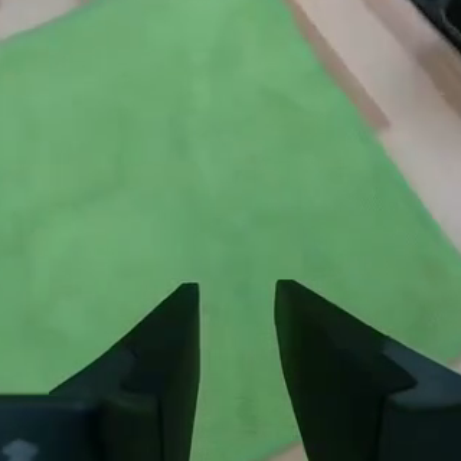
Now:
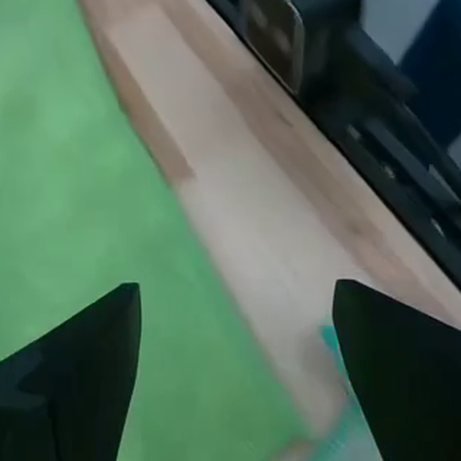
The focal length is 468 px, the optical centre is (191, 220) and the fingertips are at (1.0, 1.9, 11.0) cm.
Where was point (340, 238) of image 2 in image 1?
out of view
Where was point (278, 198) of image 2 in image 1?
out of view
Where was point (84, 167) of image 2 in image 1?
[291, 111]
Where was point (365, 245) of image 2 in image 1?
out of view
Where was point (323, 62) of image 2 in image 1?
out of view
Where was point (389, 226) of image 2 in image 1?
out of view
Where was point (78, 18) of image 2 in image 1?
out of view
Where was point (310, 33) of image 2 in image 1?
out of view
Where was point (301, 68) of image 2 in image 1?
out of view
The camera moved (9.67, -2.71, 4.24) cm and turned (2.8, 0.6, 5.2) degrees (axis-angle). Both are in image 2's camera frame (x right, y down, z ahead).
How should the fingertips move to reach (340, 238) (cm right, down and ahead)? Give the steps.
In image 1: out of view, so can't triangulate
Depth by eye ≈ 17.6 cm
Right of the camera = (x − centre x) × depth / focal length = (340 − 191) × 17.6 / 468 = 5.6 cm
Down from the camera = (y − centre y) × depth / focal length = (238 − 220) × 17.6 / 468 = 0.7 cm
From the fingertips = (right, down, depth) − fingertips = (5.6, 0.7, 17.6) − (1.0, 1.9, 11.0) = (4.6, -1.2, 6.6) cm
Between the fingers? no
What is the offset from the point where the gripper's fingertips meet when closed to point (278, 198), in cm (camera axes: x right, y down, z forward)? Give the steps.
In image 1: out of view, so can't triangulate
Depth by eye ≈ 18.9 cm
Right of the camera = (x − centre x) × depth / focal length = (278 − 191) × 18.9 / 468 = 3.5 cm
Down from the camera = (y − centre y) × depth / focal length = (198 − 220) × 18.9 / 468 = -0.9 cm
From the fingertips = (right, down, depth) − fingertips = (3.5, -0.9, 18.9) − (1.0, 1.9, 11.0) = (2.5, -2.8, 7.9) cm
Between the fingers? no
